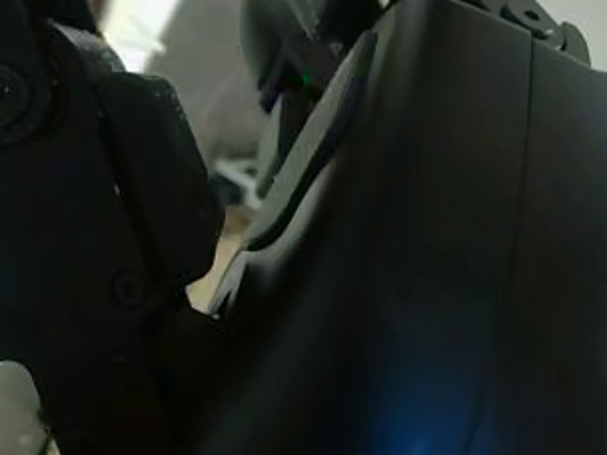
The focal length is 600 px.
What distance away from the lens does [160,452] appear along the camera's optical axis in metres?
0.071

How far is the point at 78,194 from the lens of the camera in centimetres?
6.8

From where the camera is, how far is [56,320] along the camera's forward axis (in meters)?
0.070

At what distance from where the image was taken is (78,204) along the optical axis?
0.068 metres

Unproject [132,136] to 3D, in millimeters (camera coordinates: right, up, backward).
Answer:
(-21, 11, -72)

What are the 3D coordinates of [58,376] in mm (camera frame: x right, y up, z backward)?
(-29, -17, -70)

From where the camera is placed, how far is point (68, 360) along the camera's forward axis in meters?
0.070

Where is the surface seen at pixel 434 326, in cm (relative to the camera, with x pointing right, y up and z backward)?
(1.2, -0.9, -6.0)

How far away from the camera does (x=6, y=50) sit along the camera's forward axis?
0.064 metres

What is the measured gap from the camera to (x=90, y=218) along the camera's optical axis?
0.069 meters

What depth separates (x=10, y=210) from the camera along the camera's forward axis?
68 millimetres

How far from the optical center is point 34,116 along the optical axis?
6.5cm
